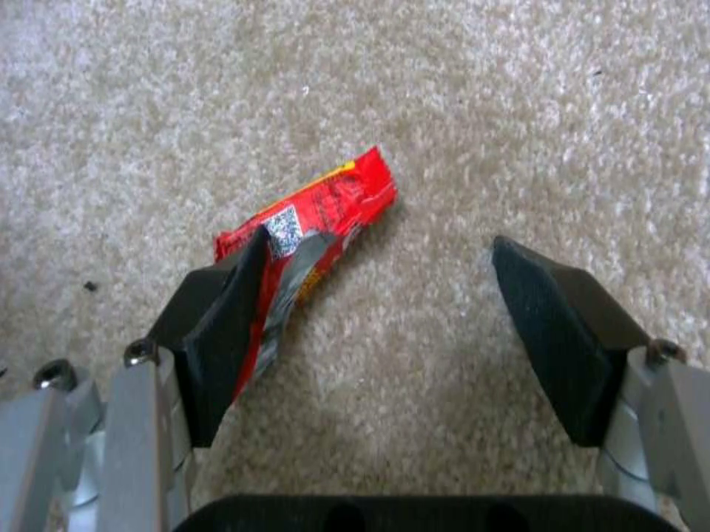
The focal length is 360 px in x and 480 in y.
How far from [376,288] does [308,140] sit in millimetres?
58

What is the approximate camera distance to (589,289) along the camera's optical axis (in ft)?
0.321

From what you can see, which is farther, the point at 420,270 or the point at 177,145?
the point at 177,145

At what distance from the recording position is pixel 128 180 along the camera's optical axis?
152 millimetres

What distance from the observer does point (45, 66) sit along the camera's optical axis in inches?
7.25

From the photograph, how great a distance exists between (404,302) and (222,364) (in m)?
0.059

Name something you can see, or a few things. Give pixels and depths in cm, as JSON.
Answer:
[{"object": "small red crumpled wrapper", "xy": [333, 203], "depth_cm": 13.1}]

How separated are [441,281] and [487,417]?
35mm

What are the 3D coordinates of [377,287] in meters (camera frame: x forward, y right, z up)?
(0.124, 0.007, -0.005)

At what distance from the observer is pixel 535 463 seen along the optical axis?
4.00 inches

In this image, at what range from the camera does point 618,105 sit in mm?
140

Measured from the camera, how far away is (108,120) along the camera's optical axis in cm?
16.5

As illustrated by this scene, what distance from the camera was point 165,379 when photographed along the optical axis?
3.08 inches

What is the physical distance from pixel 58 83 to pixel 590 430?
9.74 inches

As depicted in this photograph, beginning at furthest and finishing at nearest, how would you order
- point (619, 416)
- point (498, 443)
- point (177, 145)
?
point (177, 145) → point (498, 443) → point (619, 416)

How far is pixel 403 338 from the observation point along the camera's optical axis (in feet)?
0.385

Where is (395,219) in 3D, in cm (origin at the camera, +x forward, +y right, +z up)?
(13.3, 1.4, 1.3)

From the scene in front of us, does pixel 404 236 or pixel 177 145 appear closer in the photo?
pixel 404 236
